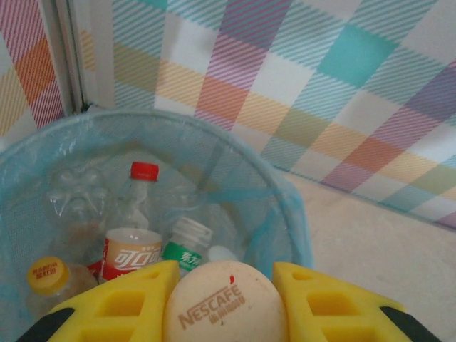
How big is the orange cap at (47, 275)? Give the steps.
Actual span ≈ 3.3 cm
Endpoints: (34, 262), (61, 289)
Span in the image = √((61 - 34)² + (289 - 262)²) = 38 px
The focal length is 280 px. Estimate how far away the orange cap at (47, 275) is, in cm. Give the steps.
Depth = focal length · actual span / span in the image = 280 · 3.3 / 38 = 24.3 cm
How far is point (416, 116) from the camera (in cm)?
50.8
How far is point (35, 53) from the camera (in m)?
0.450
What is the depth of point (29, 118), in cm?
49.0
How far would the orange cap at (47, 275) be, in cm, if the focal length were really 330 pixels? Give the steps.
Depth = focal length · actual span / span in the image = 330 · 3.3 / 38 = 28.7 cm
